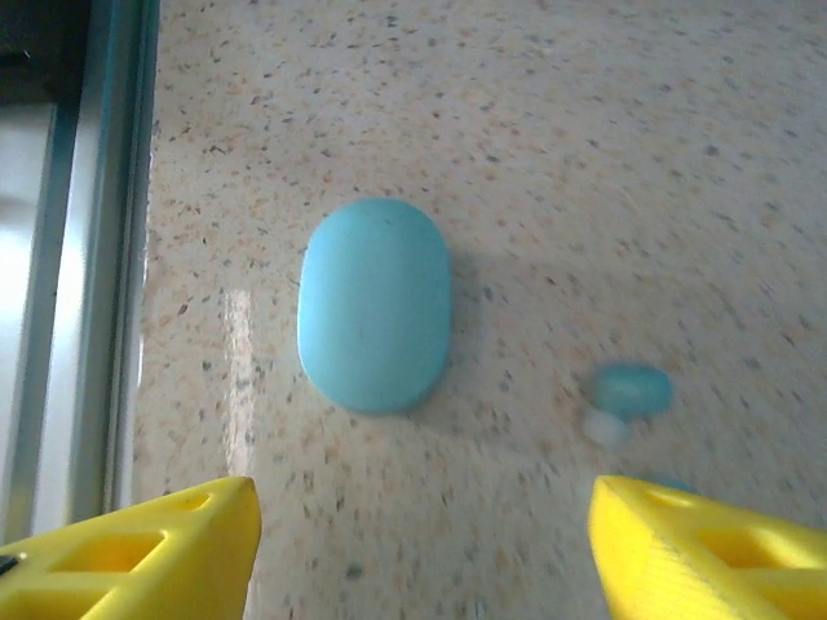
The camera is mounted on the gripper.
Does the metal rail seen at (76, 257) fall outside a 20 cm radius around the gripper's fingertips? Return a boolean.
Answer: False
If the robot picked up the blue case seen at (375, 305), which horizontal direction would it need to carry it to reach the metal rail seen at (76, 257)?
Answer: left
